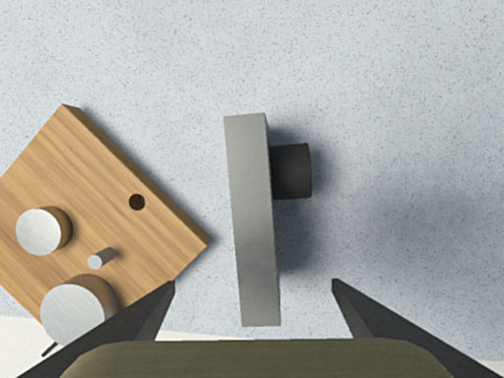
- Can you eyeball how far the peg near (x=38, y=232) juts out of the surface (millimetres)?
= 14
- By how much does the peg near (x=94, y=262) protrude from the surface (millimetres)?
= 21
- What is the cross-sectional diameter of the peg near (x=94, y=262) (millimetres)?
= 11
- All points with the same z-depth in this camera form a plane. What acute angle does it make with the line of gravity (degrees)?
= 82
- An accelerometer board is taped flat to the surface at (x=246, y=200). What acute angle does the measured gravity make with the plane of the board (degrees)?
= 90
